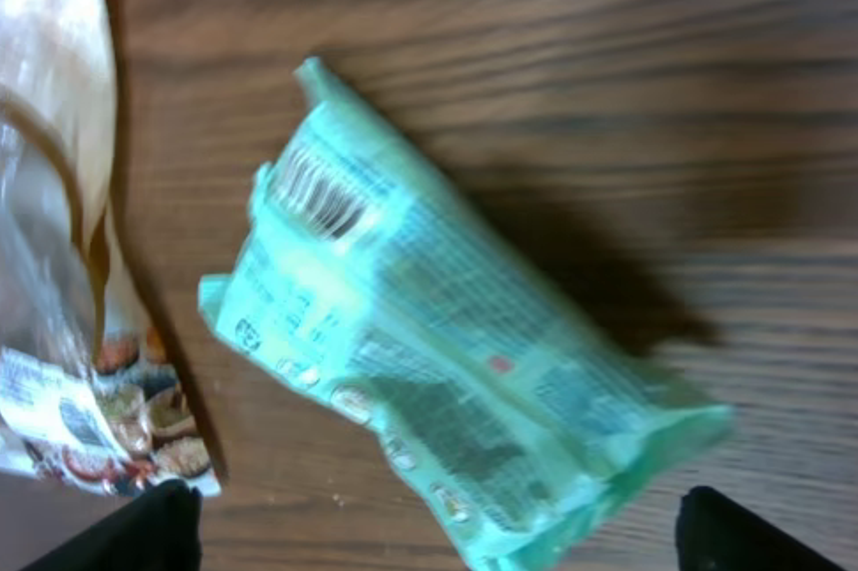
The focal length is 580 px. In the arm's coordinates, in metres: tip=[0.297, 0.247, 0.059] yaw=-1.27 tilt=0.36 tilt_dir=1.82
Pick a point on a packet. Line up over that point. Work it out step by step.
Packet: at (381, 304)
Where the gripper would land: (518, 386)
Error right in the image: about -0.034 m
Error up in the image: about 0.015 m
Image right, in the arm's axes = (cos(yaw), sin(yaw)) = (cos(-1.27), sin(-1.27)) = (0.296, -0.955)
Image up, in the arm's axes = (-sin(yaw), cos(yaw)) = (0.955, 0.296)
Move = error right * image right + error up * image up = -0.034 * (0.296, -0.955) + 0.015 * (0.955, 0.296) = (0.004, 0.037) m
Target = tip + move = (0.297, 0.247) + (0.004, 0.037) = (0.301, 0.284) m
Length of the move = sqrt(0.004^2 + 0.037^2) = 0.037 m
Lined up before the move (within 0.02 m)? 0.037 >= 0.02, so no
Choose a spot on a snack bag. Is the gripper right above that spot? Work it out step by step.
Snack bag: at (39, 393)
Where the gripper would land: (518, 386)
Error right in the image: about -0.167 m
Error up in the image: about -0.038 m
Image right, in the arm's axes = (cos(yaw), sin(yaw)) = (cos(-1.27), sin(-1.27)) = (0.296, -0.955)
Image up, in the arm's axes = (-sin(yaw), cos(yaw)) = (0.955, 0.296)
Move = error right * image right + error up * image up = -0.167 * (0.296, -0.955) + (-0.038) * (0.955, 0.296) = (-0.086, 0.148) m
Target = tip + move = (0.297, 0.247) + (-0.086, 0.148) = (0.211, 0.395) m
Length of the move = sqrt((-0.086)^2 + 0.148^2) = 0.171 m
Lined up (within 0.02 m)? 0.171 >= 0.02, so no
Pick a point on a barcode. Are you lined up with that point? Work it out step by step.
Barcode: at (314, 197)
Where the gripper would land: (518, 386)
Error right in the image: about -0.053 m
Error up in the image: about 0.038 m
Image right, in the arm's axes = (cos(yaw), sin(yaw)) = (cos(-1.27), sin(-1.27)) = (0.296, -0.955)
Image up, in the arm's axes = (-sin(yaw), cos(yaw)) = (0.955, 0.296)
Move = error right * image right + error up * image up = -0.053 * (0.296, -0.955) + 0.038 * (0.955, 0.296) = (0.021, 0.062) m
Target = tip + move = (0.297, 0.247) + (0.021, 0.062) = (0.318, 0.309) m
Length of the move = sqrt(0.021^2 + 0.062^2) = 0.065 m
Lined up (within 0.02 m)? 0.065 >= 0.02, so no
